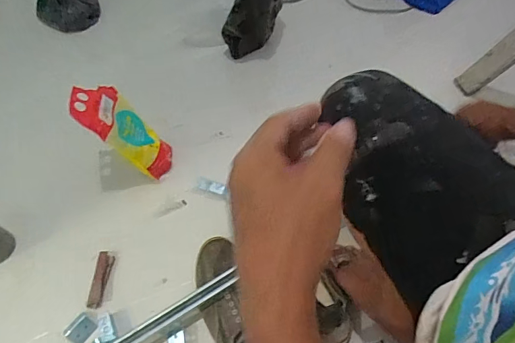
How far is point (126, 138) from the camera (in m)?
0.80
